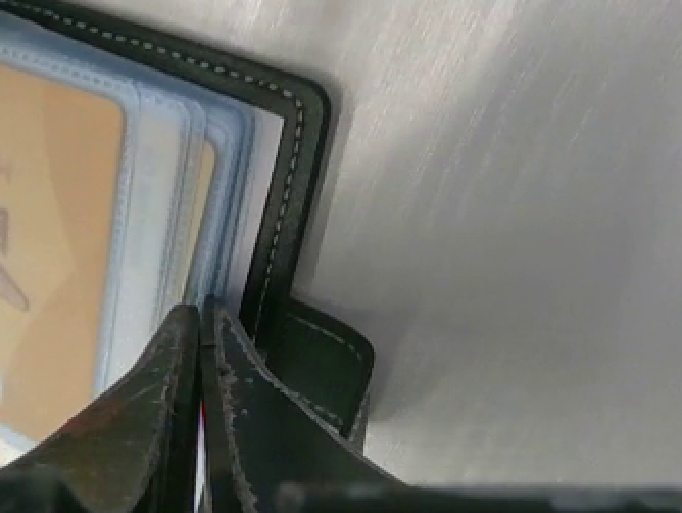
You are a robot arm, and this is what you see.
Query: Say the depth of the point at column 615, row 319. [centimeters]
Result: 12.4 cm.
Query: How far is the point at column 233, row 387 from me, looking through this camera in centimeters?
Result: 10.1 cm.
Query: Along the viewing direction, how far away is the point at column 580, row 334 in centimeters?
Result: 12.7 cm.
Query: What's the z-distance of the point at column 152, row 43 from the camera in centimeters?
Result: 13.5 cm.
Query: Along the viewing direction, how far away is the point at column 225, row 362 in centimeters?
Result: 11.0 cm.
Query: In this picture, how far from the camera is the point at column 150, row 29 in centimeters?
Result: 13.6 cm.
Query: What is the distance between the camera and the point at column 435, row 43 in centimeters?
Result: 11.9 cm.
